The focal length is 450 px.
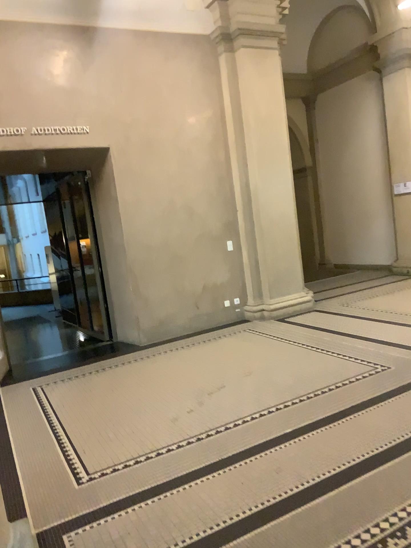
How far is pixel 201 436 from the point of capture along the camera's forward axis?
338 cm

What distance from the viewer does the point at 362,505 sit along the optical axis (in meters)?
2.34

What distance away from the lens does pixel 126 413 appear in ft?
13.1

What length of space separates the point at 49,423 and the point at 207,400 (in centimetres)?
139

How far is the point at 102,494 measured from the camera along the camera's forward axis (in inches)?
109

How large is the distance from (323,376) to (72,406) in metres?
2.38

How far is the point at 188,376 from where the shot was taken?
4.77m

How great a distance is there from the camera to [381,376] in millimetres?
4062

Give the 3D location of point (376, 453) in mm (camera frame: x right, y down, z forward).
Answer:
(1072, 1157, 2832)

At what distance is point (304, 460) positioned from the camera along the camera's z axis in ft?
9.34

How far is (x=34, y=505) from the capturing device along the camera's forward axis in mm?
2729

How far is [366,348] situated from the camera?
15.8 ft

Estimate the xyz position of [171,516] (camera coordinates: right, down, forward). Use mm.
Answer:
(-180, 1343, 2463)

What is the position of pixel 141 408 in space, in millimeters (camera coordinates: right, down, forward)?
(-566, 1259, 4066)

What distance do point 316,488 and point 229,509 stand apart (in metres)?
0.51
